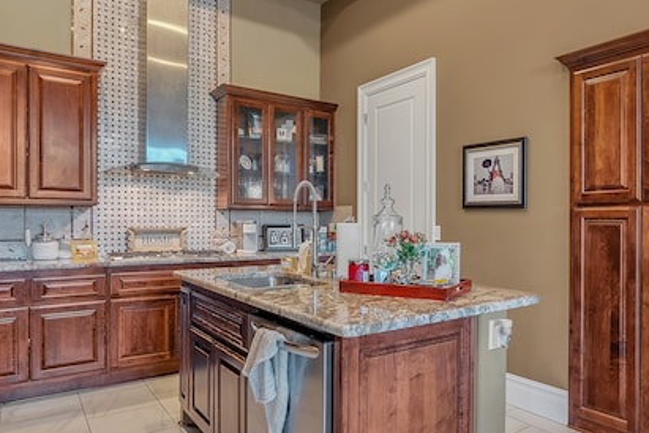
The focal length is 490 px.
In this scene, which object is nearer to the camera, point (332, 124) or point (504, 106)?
point (504, 106)

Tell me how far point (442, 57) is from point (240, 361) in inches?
114

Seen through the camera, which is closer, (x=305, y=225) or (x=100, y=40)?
(x=100, y=40)

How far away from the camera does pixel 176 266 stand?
4.05 m

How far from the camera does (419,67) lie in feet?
13.6

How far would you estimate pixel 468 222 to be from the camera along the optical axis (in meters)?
3.64

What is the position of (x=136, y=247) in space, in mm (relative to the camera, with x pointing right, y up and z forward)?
(-1605, -276, 4489)

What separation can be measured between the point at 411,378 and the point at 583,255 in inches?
67.3

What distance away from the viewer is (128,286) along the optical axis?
12.8 ft

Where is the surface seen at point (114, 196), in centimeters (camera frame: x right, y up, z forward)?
(-177, 16, 448)

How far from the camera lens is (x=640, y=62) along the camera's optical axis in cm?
254

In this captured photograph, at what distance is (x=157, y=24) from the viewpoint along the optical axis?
14.7ft

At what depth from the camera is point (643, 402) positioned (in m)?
2.46

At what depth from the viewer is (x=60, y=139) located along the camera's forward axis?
3.97m

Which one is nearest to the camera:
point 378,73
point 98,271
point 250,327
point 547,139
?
point 250,327

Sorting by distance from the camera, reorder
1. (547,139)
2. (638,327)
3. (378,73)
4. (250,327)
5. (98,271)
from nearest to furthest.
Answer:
(250,327) < (638,327) < (547,139) < (98,271) < (378,73)

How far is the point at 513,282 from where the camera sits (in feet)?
10.7

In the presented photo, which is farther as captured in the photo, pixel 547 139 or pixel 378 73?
pixel 378 73

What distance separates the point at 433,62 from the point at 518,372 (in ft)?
8.19

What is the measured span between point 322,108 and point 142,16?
177 centimetres

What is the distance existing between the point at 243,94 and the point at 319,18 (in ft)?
5.12

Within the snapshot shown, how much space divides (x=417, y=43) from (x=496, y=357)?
3045 mm

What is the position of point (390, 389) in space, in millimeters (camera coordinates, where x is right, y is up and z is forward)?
(234, -600, 1661)
